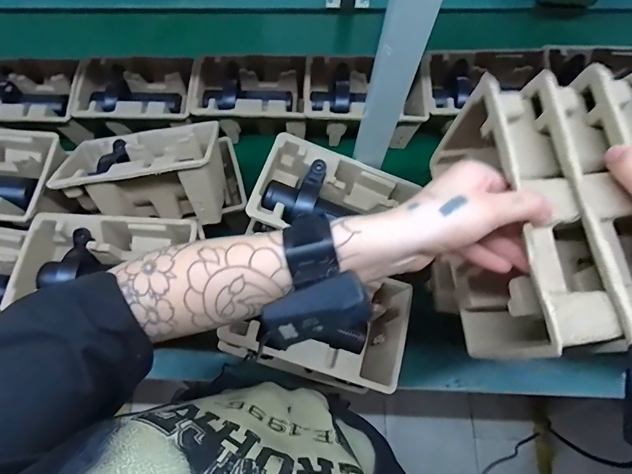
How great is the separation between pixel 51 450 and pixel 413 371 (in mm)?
556

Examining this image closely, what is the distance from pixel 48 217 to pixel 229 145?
0.31 m

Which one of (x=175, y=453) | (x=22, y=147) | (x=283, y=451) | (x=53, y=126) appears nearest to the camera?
(x=175, y=453)

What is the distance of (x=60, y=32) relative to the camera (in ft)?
4.18

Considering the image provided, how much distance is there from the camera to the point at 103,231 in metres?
0.50

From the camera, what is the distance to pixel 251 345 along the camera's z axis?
17.06 inches

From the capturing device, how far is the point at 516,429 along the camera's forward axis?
1.25 m

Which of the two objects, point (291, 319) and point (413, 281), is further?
point (413, 281)

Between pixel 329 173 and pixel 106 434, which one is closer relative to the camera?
pixel 106 434

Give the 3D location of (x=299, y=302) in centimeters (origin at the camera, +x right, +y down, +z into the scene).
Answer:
(-1.1, 4.3, 24.2)

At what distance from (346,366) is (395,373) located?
64 mm

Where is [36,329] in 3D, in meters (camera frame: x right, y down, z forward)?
(-0.167, 0.055, 0.209)

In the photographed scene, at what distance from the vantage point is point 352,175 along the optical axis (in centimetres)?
56.6

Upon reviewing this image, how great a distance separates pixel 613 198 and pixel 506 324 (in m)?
0.14

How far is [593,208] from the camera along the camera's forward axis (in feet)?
0.97

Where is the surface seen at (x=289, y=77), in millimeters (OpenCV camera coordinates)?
(-55, -312, 764)

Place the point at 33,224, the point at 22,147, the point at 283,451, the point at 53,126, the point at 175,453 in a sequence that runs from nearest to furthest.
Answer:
the point at 175,453, the point at 283,451, the point at 33,224, the point at 22,147, the point at 53,126

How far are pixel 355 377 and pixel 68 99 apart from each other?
2.349ft

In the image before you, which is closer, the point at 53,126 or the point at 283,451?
the point at 283,451

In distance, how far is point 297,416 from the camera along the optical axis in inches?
14.87

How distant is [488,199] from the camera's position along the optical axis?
0.881 ft

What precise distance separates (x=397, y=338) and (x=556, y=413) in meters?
0.96

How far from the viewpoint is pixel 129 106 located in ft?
2.26
